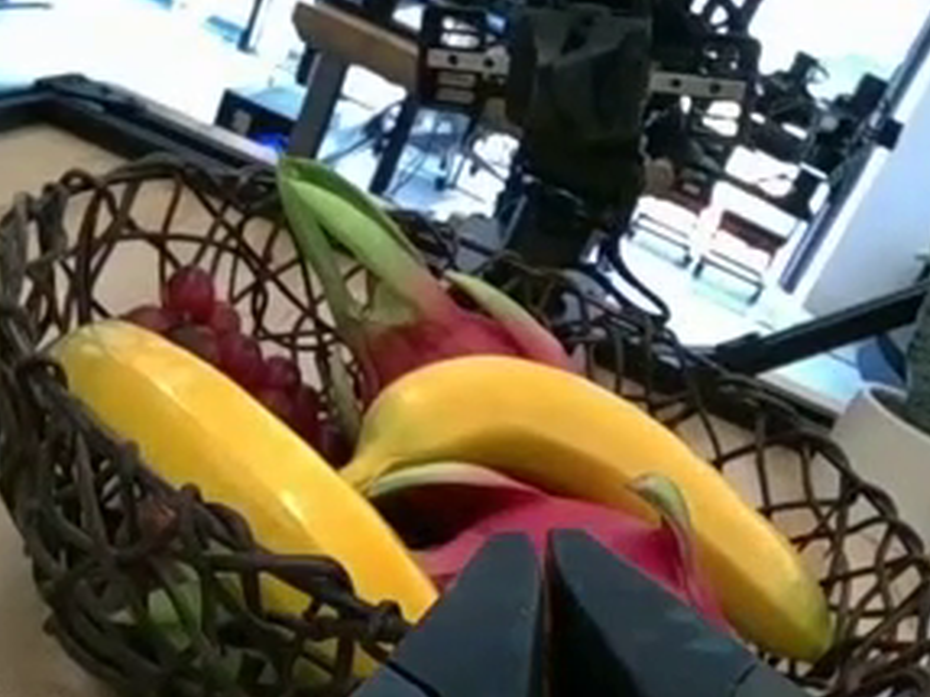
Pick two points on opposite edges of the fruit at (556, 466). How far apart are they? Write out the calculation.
True span ≈ 15.6 cm
Edge pixels: (380, 397), (802, 564)
Span in pixels = √((802 − 380)² + (564 − 397)²) = 454 px
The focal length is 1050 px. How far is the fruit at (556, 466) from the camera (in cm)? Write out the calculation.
Distance from the camera = focal length × true span ÷ span in pixels = 1050 × 15.6 ÷ 454 = 36.1 cm
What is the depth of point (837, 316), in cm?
74.3
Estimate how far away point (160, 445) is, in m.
0.248
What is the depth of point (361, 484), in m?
0.303
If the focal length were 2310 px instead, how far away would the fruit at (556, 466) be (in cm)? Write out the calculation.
Distance from the camera = focal length × true span ÷ span in pixels = 2310 × 15.6 ÷ 454 = 79.4 cm
